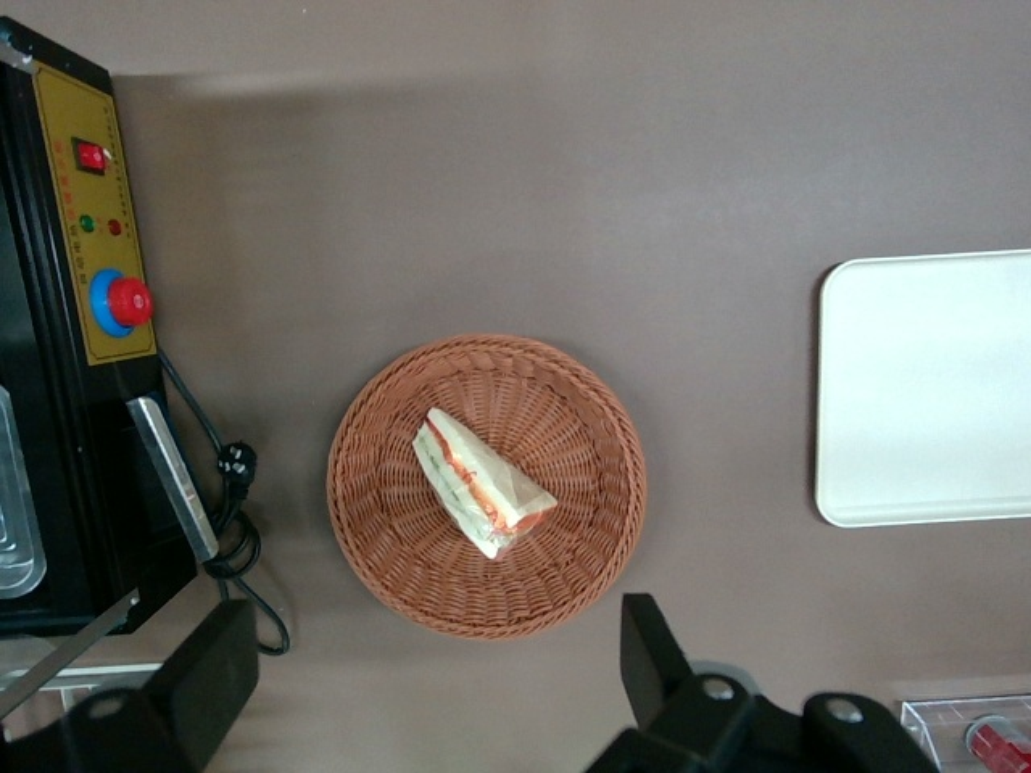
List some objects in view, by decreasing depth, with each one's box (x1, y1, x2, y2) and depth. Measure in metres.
- clear plastic container: [901, 696, 1031, 773]; 0.673 m
- white rectangular tray: [815, 250, 1031, 527]; 0.604 m
- brown wicker basket: [327, 335, 646, 639]; 0.602 m
- wrapped sandwich: [414, 407, 557, 559]; 0.520 m
- clear plastic container: [0, 386, 47, 599]; 0.493 m

